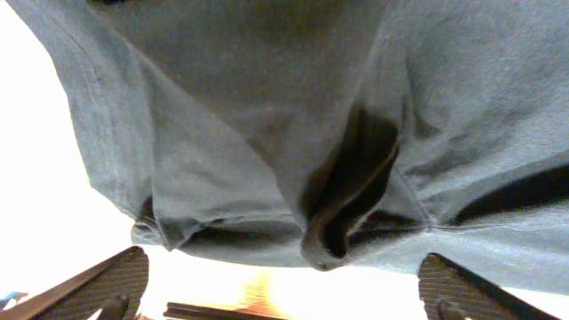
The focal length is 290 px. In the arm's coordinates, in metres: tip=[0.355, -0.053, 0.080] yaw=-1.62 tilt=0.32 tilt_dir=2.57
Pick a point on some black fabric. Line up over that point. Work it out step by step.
Black fabric: at (358, 134)
Spot straight below the gripper: (310, 118)
Offset right in the image ≈ 0.027 m
Offset up in the image ≈ -0.002 m
Image right, in the arm's axes = (cos(yaw), sin(yaw)) = (cos(-1.62), sin(-1.62)) = (-0.049, -0.999)
Image up, in the arm's axes = (-sin(yaw), cos(yaw)) = (0.999, -0.049)
Move = offset right × image right + offset up × image up = 0.027 × (-0.049, -0.999) + (-0.002) × (0.999, -0.049) = (-0.003, -0.027) m
Target = tip + move = (0.355, -0.053) + (-0.003, -0.027) = (0.352, -0.080) m
Distance to move = √((-0.003)² + (-0.027)²) = 0.027 m
Lined up to begin with (within 0.02 m)? 0.027 ≥ 0.02, so no
